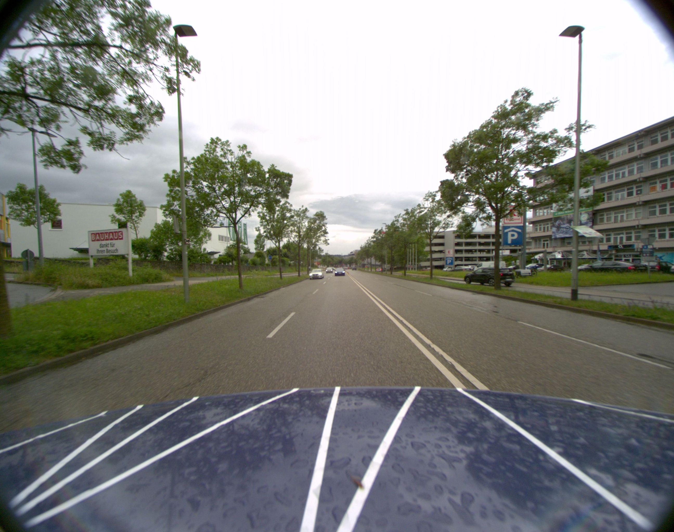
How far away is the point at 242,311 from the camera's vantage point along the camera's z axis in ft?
32.3

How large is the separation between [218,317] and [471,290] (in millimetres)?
14698

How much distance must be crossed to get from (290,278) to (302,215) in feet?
35.3

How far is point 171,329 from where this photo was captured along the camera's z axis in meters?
6.85

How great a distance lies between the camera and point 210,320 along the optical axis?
8170mm

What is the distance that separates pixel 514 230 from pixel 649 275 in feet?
30.5

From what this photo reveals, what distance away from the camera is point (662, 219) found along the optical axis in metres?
40.5

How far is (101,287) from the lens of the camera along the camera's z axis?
11.3m

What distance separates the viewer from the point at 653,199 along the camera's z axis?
42146mm

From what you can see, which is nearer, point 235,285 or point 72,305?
point 72,305

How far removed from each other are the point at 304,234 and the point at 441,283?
21.9 m

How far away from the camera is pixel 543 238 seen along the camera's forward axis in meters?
63.0

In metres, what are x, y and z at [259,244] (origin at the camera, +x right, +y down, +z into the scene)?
(-17.08, -5.24, 51.31)

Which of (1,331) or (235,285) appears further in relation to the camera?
(235,285)

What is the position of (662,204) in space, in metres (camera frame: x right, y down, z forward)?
(59.54, -11.75, 43.50)

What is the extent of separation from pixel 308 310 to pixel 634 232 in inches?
2698

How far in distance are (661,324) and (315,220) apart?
28953 millimetres

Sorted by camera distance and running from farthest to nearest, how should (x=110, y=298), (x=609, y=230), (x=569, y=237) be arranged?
(x=569, y=237) → (x=609, y=230) → (x=110, y=298)

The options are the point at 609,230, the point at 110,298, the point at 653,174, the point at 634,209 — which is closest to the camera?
the point at 110,298

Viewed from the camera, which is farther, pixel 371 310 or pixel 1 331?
pixel 371 310

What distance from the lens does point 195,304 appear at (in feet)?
31.5

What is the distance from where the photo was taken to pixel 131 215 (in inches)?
974

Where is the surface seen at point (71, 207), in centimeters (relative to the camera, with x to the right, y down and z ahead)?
(-3248, -744, 2878)
